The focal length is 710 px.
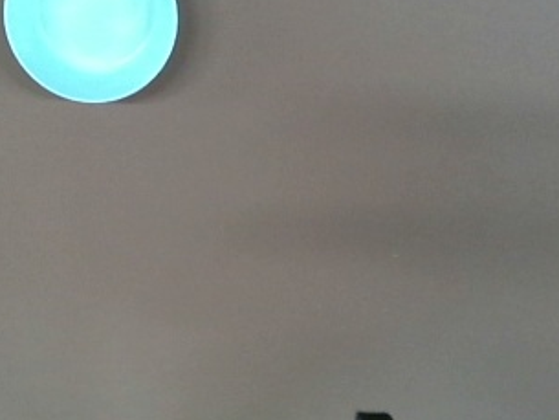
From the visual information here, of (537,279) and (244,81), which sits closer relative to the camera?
(244,81)

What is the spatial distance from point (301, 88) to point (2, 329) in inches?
12.99

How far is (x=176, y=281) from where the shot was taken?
60.8 cm

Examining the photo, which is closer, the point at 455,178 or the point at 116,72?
the point at 116,72

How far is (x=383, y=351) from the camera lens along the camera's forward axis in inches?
26.05

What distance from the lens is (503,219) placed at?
0.626 metres

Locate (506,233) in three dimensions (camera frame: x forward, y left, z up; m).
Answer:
(0.632, -0.192, -0.019)

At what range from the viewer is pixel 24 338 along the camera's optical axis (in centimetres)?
61.0

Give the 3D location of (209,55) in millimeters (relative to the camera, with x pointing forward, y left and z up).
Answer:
(539, 54, 119)

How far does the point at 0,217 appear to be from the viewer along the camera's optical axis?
565mm

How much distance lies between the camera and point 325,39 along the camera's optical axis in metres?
0.546

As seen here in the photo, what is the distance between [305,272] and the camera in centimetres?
62.0

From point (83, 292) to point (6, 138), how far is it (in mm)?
148

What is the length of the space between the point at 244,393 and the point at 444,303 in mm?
197

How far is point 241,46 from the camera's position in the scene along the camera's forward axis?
0.540 metres

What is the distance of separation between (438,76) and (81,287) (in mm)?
342

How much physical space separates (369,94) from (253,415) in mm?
315

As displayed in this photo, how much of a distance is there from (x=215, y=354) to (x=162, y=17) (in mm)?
303

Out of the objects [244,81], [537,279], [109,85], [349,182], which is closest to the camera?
[109,85]

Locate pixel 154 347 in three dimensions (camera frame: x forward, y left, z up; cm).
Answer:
(63.0, 11.2, -12.2)

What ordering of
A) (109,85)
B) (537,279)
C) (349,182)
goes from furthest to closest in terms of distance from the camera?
(537,279)
(349,182)
(109,85)

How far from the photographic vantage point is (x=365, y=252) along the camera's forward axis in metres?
0.620

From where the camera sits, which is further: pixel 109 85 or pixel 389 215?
pixel 389 215
